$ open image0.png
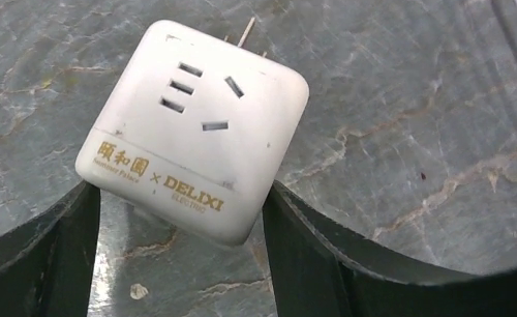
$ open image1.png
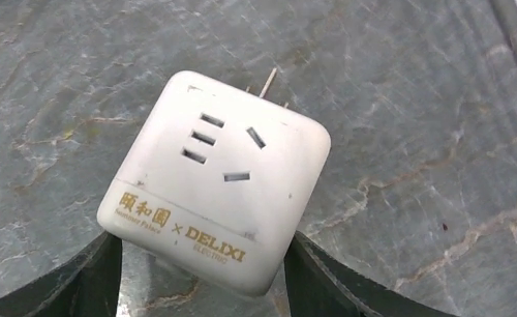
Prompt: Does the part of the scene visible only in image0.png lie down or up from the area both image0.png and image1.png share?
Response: down

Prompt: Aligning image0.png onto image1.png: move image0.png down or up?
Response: down

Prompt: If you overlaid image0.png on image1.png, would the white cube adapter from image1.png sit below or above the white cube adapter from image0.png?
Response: below

